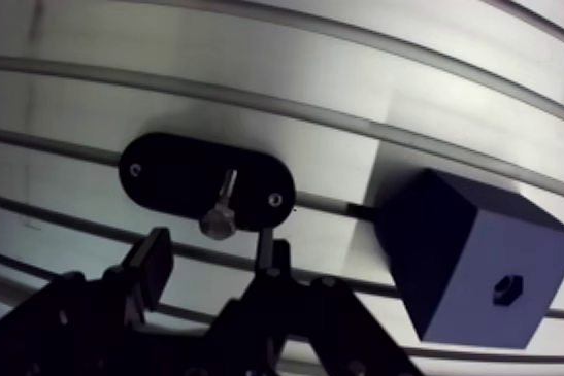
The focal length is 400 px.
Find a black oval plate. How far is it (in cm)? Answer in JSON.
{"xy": [174, 188], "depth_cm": 21.7}
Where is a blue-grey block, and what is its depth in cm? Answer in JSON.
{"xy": [467, 237], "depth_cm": 16.5}
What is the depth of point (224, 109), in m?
0.215
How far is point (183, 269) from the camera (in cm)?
24.9
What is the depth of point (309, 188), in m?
0.230
